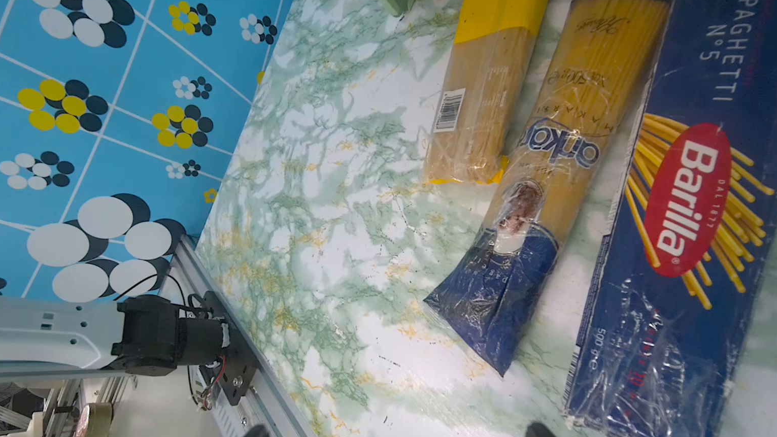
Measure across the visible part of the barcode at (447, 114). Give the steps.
Actual size ≈ 3.8 cm
Opposite edges: (444, 131), (454, 89)
Size in pixels = √((454 − 444)² + (131 − 89)²) = 43 px
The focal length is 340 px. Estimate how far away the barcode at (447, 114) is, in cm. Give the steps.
Distance from the camera = focal length × actual size / size in pixels = 340 × 3.8 / 43 = 30.0 cm
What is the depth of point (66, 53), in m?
0.518
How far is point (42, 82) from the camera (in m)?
0.511
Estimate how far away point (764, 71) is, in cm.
18.1
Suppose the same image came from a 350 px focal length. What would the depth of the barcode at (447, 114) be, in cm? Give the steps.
Distance from the camera = focal length × actual size / size in pixels = 350 × 3.8 / 43 = 30.9 cm
